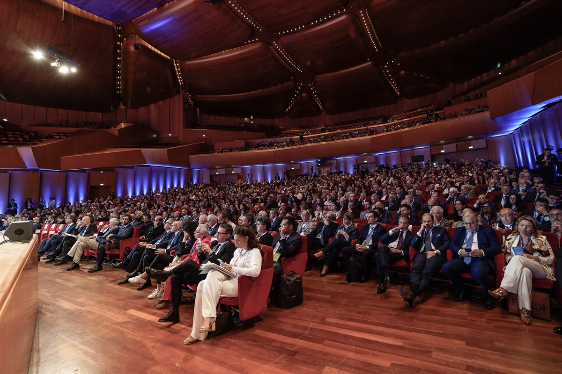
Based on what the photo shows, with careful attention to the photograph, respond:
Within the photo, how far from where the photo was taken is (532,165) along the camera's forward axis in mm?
8164

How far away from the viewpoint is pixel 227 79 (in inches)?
564

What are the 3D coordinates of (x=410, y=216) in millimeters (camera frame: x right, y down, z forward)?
(1737, 393, 3801)

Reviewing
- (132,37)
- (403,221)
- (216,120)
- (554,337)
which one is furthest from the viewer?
(216,120)

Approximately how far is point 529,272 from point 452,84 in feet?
49.7

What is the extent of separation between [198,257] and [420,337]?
1780 mm

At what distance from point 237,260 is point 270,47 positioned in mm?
12357

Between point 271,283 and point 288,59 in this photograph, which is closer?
point 271,283

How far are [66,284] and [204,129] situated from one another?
1433 cm

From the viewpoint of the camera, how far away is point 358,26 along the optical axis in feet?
35.5

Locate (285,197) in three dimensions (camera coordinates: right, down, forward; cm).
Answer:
(10, 23, 657)

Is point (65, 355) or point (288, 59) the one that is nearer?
point (65, 355)

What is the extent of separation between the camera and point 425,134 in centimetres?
1079

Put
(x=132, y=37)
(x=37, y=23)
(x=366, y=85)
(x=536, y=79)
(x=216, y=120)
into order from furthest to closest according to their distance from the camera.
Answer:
1. (x=216, y=120)
2. (x=366, y=85)
3. (x=132, y=37)
4. (x=37, y=23)
5. (x=536, y=79)

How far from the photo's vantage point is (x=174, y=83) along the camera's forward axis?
15.4 metres

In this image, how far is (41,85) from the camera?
1174cm

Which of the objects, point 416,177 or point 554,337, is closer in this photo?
point 554,337

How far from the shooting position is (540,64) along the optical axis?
7453mm

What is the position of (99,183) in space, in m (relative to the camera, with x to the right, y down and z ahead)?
(-8.15, -0.18, 12.69)

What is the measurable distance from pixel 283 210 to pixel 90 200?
10.7 meters

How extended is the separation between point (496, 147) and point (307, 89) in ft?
30.9

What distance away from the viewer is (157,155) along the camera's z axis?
12969 mm

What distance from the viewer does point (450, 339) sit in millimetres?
1677
